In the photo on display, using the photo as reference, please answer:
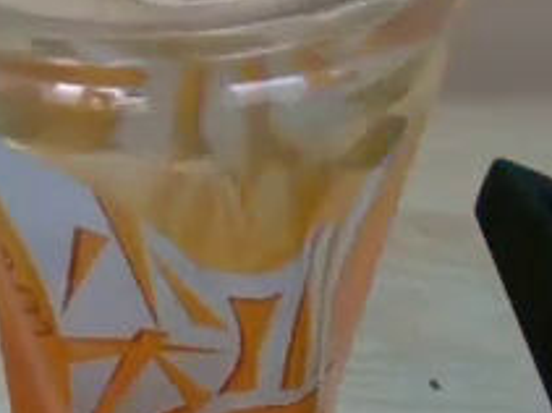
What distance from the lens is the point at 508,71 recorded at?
39.7 cm

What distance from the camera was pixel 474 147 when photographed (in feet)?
1.160

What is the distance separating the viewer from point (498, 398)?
0.847 feet

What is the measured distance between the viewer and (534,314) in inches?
4.54

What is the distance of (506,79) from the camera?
39.4cm

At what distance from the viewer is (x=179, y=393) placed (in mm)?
109

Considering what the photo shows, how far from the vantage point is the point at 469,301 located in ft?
0.945

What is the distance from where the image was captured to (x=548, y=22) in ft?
1.421
